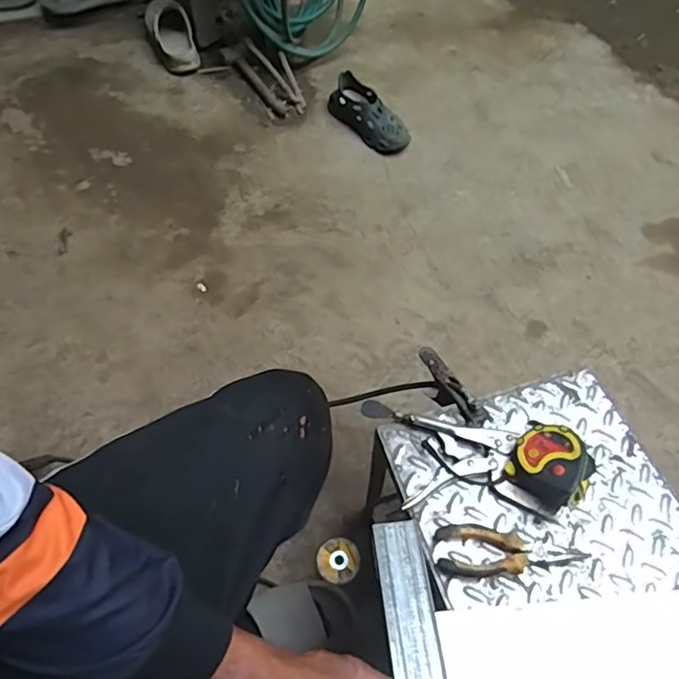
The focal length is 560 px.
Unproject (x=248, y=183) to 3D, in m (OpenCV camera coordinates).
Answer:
(-0.223, -0.382, 1.364)

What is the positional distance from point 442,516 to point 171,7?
5.242ft

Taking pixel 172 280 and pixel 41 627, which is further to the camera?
pixel 172 280

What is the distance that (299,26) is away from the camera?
5.467 feet

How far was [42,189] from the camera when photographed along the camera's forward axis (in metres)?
1.32

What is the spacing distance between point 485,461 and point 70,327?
0.85m

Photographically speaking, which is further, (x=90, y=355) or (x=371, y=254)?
(x=371, y=254)

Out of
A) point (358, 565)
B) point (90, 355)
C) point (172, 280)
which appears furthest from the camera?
point (172, 280)

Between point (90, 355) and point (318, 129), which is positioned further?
point (318, 129)

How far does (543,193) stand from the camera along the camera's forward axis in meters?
1.38

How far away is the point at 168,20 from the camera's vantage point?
159.1cm

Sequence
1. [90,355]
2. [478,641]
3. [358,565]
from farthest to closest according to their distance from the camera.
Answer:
[90,355]
[358,565]
[478,641]

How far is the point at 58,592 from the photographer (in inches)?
12.75

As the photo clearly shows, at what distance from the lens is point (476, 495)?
63.6 centimetres

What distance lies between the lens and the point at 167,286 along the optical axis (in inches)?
46.50

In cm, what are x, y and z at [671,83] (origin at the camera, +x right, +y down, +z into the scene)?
(100.9, -77.9, 169.6)

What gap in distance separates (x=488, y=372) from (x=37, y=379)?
2.832 feet

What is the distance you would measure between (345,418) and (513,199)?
2.354ft

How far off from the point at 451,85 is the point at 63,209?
1.16 meters

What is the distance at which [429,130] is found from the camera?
60.57 inches

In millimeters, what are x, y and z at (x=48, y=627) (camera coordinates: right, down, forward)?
(-172, 170, 329)

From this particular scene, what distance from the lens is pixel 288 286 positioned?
1.19 meters

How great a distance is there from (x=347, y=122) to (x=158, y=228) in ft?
1.96
